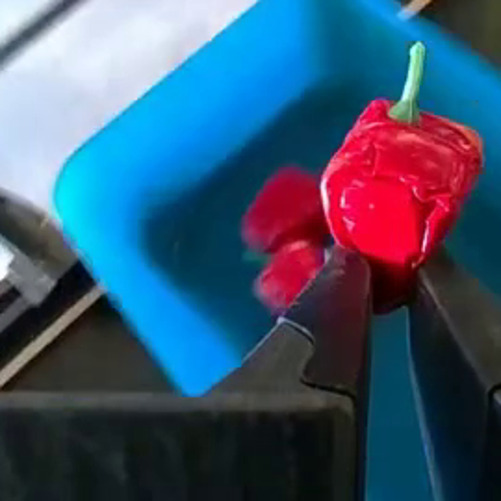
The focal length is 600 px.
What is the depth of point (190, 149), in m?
0.234
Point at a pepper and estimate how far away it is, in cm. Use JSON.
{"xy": [407, 164], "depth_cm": 10.1}
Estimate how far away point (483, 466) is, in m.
0.070
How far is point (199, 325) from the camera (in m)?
0.219
